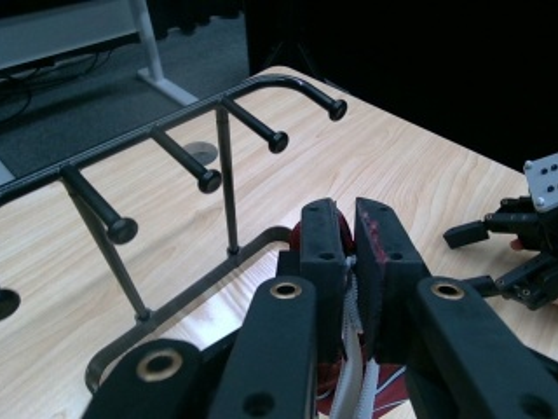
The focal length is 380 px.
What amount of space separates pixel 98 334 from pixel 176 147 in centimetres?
21.3

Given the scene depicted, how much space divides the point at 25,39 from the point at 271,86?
155.6 cm

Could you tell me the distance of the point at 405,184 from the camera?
1.473ft

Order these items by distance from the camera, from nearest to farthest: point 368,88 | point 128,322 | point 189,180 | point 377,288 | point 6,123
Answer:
point 377,288 < point 128,322 < point 189,180 < point 368,88 < point 6,123

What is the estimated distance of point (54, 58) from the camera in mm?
1874

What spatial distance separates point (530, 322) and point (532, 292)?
6.7 cm

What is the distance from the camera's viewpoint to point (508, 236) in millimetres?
393

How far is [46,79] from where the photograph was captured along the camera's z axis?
1.84 meters

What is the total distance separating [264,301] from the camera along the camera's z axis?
0.07m

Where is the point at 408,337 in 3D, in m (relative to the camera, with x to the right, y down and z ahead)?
(0.027, 0.026, 0.076)

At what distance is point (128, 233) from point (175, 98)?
65.70 inches

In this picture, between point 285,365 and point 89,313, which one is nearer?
point 285,365

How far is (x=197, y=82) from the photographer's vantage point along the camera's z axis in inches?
73.51

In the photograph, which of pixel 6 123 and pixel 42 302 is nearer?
pixel 42 302

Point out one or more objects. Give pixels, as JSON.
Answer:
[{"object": "rack", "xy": [154, 144]}]

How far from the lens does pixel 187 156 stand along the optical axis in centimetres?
18.5

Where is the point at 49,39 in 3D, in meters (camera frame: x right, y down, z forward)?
(-0.841, -0.627, 1.452)

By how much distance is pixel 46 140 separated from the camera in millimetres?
1530
